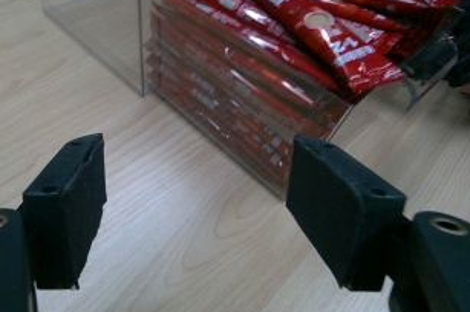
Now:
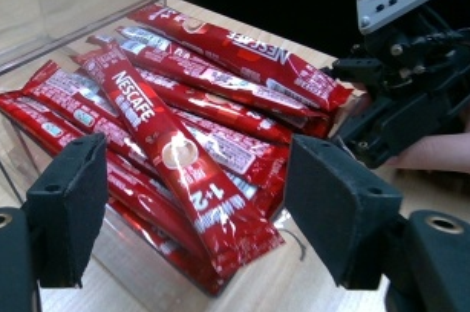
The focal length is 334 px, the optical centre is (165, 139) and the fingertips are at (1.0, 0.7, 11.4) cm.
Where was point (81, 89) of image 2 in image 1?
out of view
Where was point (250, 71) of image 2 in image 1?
out of view
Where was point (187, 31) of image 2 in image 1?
out of view
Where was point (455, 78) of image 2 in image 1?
out of view
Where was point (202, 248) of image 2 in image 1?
[339, 78]
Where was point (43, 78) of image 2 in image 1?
out of view
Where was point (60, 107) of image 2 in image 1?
out of view
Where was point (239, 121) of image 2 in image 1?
[357, 14]
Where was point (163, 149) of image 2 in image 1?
[305, 16]
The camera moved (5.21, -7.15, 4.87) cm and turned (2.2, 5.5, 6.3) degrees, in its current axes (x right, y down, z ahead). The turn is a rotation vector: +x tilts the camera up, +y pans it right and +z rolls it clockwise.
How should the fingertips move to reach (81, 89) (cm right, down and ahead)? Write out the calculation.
Match in image 1: out of view, so can't triangulate
Estimated depth ≈ 18.4 cm
Right of the camera = (x - centre x) × depth / focal length = (81 - 165) × 18.4 / 334 = -4.6 cm
Down from the camera = (y - centre y) × depth / focal length = (89 - 139) × 18.4 / 334 = -2.8 cm
From the fingertips = (right, down, depth) - fingertips = (-4.6, -2.8, 18.4) - (1.0, 0.7, 11.4) = (-5.6, -3.5, 7.0) cm
Would closing now pinch that exact spot? no
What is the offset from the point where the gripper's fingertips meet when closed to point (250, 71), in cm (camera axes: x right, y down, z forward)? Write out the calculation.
Match in image 1: out of view, so can't triangulate
Estimated depth ≈ 19.2 cm
Right of the camera = (x - centre x) × depth / focal length = (250 - 165) × 19.2 / 334 = 4.9 cm
Down from the camera = (y - centre y) × depth / focal length = (71 - 139) × 19.2 / 334 = -3.9 cm
From the fingertips = (right, down, depth) - fingertips = (4.9, -3.9, 19.2) - (1.0, 0.7, 11.4) = (3.9, -4.6, 7.8) cm
Would closing now pinch that exact spot? no
